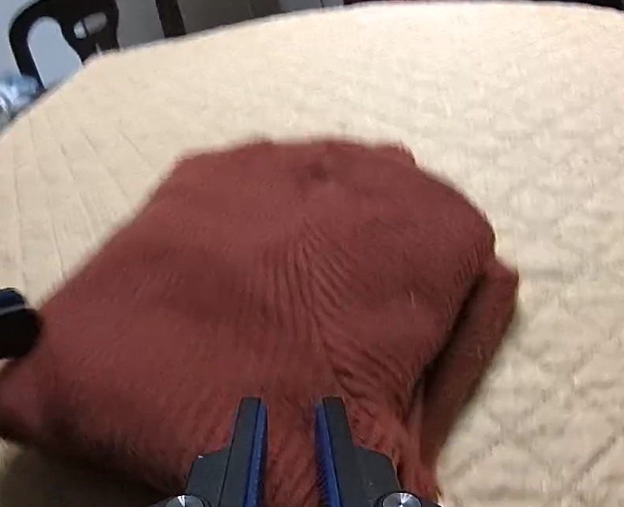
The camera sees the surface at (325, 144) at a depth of 24.1 cm.
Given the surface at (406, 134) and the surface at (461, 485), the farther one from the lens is the surface at (406, 134).
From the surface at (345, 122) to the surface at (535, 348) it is 22.2 cm.
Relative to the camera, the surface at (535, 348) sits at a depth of 16.7 cm.
